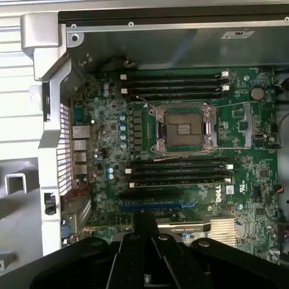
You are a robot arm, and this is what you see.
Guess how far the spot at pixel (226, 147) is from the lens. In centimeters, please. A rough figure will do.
I'd estimate 37 cm.
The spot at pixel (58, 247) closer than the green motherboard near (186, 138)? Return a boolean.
true
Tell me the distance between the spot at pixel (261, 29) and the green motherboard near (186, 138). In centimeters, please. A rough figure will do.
I'd say 17 cm.
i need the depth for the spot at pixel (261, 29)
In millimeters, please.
Maybe 234 mm.
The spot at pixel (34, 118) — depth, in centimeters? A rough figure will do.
It's 36 cm away.
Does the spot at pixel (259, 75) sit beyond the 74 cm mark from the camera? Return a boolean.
false
